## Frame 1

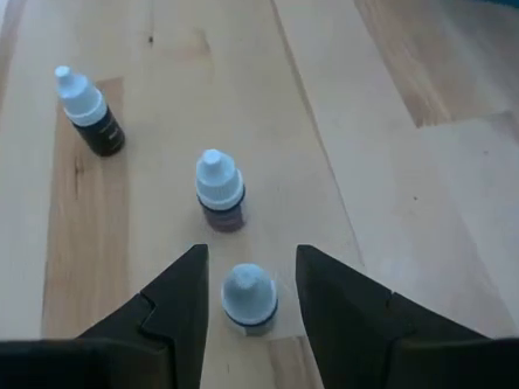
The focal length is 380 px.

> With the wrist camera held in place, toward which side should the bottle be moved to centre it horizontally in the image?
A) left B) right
B) right
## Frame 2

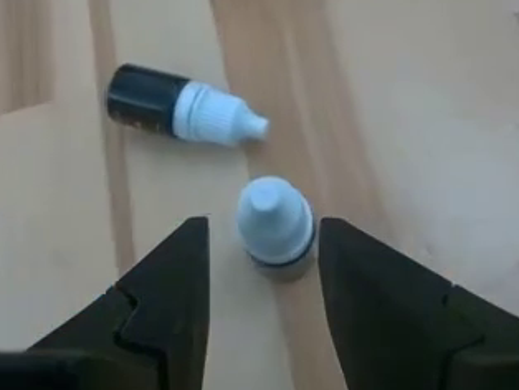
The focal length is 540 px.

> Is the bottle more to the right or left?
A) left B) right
A) left
